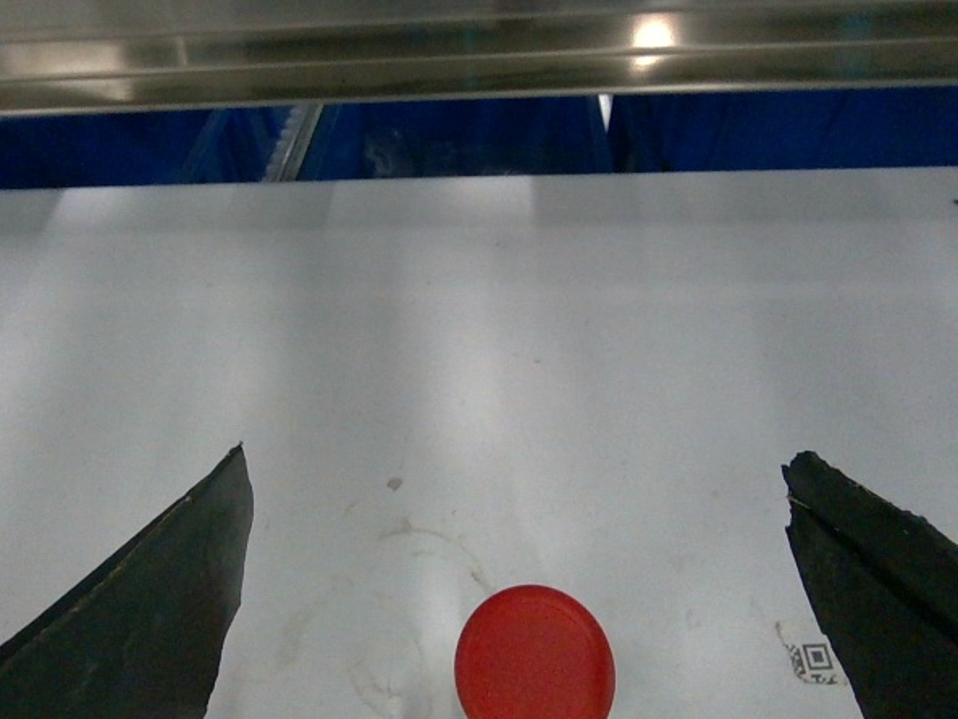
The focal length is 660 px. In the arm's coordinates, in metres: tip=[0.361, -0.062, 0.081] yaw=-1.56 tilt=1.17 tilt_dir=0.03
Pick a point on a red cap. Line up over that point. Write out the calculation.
Red cap: at (535, 651)
Spot straight below the gripper: (511, 613)
Offset right in the picture ≈ 0.006 m
Offset up in the picture ≈ -0.009 m
Picture right, in the arm's axes = (cos(yaw), sin(yaw)) = (cos(-1.56), sin(-1.56)) = (0.011, -1.000)
Picture up, in the arm's axes = (-sin(yaw), cos(yaw)) = (1.000, 0.011)
Move = offset right * picture right + offset up * picture up = 0.006 * (0.011, -1.000) + (-0.009) * (1.000, 0.011) = (-0.009, -0.006) m
Target = tip + move = (0.361, -0.062) + (-0.009, -0.006) = (0.352, -0.068) m
Length of the move = sqrt((-0.009)^2 + (-0.006)^2) = 0.011 m
Lined up before moving (within 0.02 m)? 0.011 < 0.02, so yes
